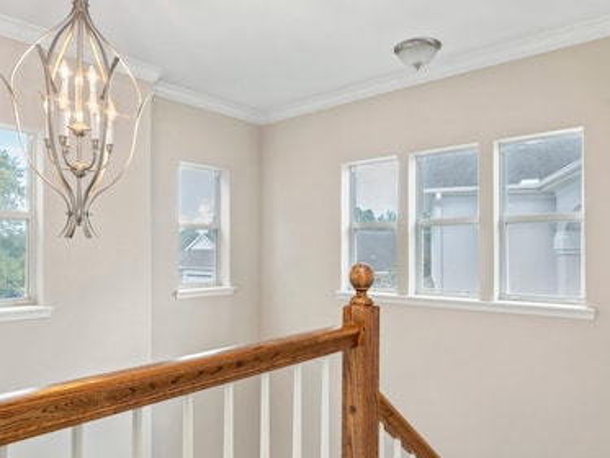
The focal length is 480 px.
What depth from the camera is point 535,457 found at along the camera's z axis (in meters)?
2.77

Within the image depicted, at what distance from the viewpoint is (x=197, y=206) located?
4056 millimetres

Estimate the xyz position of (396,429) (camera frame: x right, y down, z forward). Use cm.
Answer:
(31, 67, 156)

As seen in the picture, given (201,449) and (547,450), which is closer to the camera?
(547,450)

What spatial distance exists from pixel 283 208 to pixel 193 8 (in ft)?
6.52

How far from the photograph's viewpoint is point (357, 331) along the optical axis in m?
1.28

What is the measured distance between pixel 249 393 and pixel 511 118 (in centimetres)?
308

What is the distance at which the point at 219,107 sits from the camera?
4096 millimetres

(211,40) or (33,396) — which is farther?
(211,40)

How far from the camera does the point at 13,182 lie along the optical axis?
9.29ft

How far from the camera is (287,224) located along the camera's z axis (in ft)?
14.0

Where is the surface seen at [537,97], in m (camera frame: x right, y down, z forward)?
(1.39, -0.78, 2.90)

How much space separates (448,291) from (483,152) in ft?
3.19

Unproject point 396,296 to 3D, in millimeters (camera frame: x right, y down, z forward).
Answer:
(676, 506, 3485)

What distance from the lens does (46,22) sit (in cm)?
279

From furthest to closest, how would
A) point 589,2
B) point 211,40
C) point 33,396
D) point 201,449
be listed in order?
point 201,449, point 211,40, point 589,2, point 33,396

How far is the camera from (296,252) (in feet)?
13.7

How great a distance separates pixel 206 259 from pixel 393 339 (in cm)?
172

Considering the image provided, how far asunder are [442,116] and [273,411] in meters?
2.85

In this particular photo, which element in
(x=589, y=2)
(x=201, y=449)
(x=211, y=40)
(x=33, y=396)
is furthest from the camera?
(x=201, y=449)

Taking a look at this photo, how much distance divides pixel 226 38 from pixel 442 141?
156 cm

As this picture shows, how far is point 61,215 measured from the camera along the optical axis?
9.60ft

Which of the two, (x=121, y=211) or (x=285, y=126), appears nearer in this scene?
(x=121, y=211)
